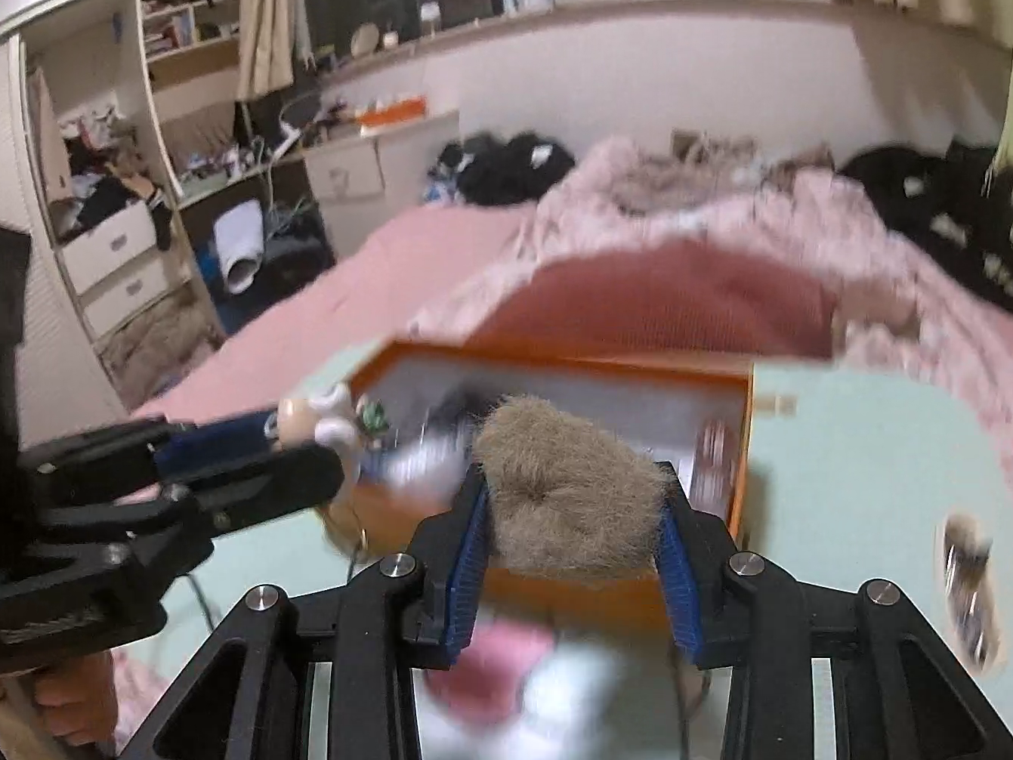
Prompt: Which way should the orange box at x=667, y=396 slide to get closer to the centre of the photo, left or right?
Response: left

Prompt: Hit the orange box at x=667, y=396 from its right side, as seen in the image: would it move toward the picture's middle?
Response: yes

